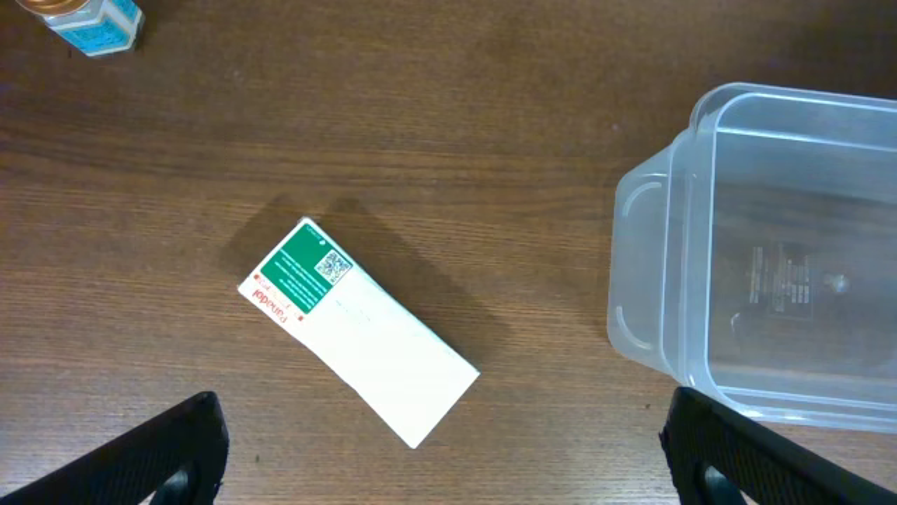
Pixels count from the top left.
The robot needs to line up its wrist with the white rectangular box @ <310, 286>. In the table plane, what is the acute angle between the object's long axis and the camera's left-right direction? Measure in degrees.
42
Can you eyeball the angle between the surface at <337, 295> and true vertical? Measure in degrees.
89
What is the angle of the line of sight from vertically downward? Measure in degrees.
7
